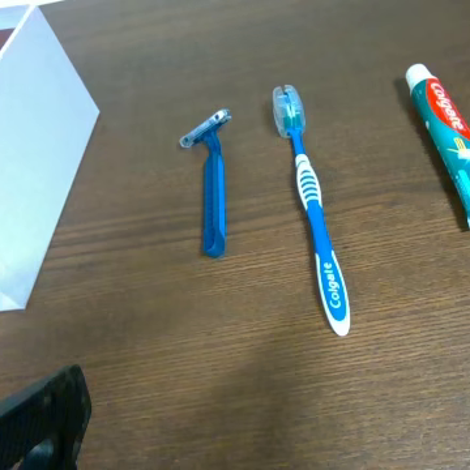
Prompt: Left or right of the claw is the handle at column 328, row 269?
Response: right

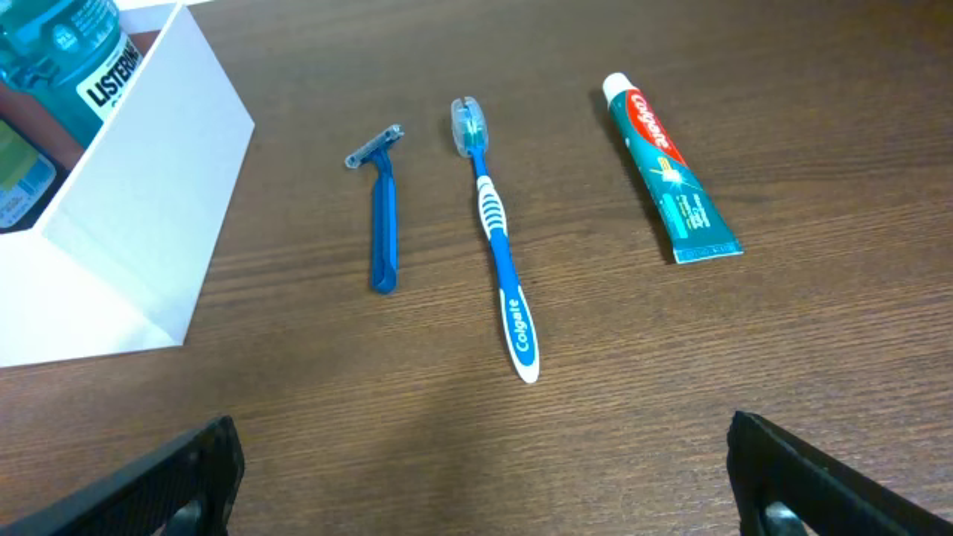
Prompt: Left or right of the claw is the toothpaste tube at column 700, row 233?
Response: right

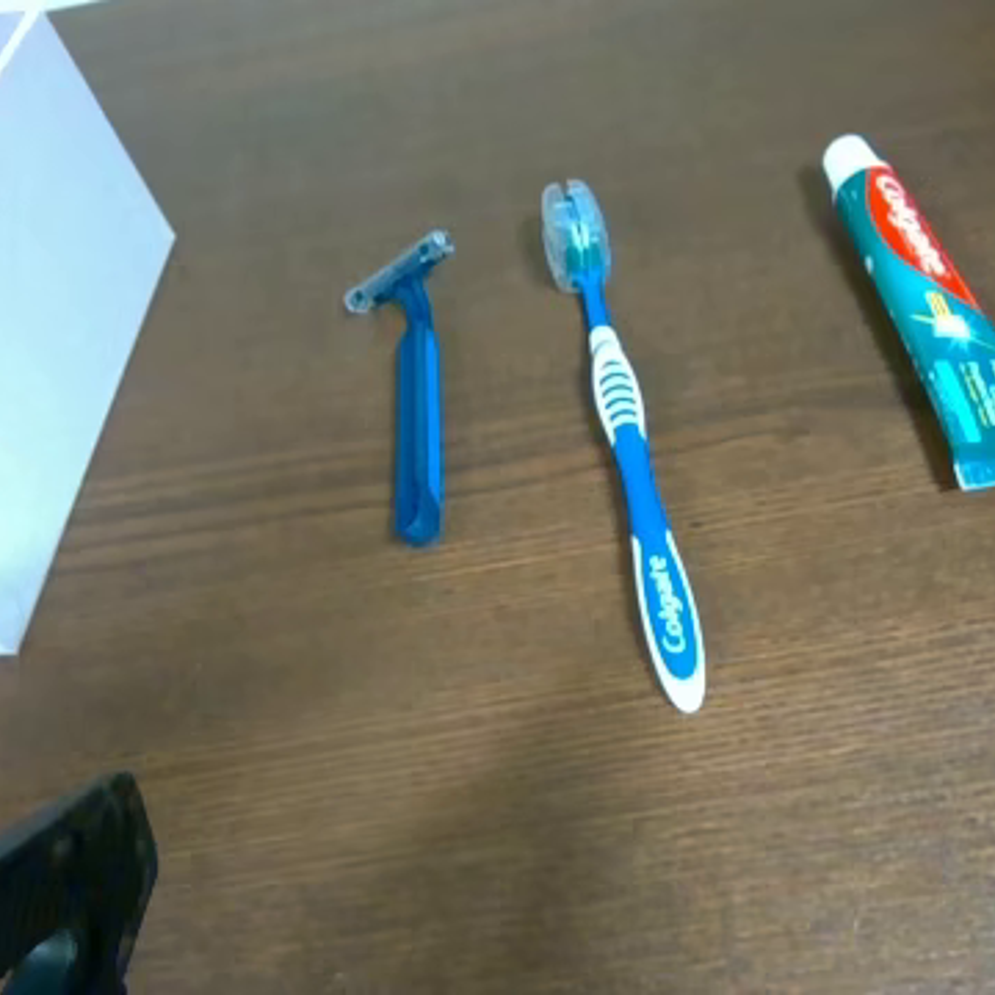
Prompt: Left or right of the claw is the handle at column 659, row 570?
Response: right

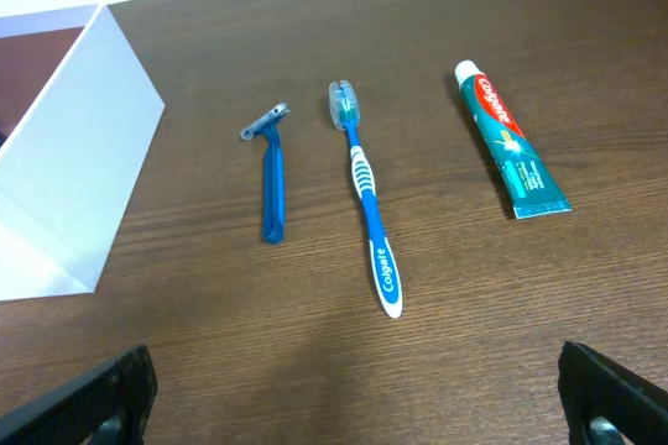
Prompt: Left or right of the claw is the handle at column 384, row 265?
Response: right

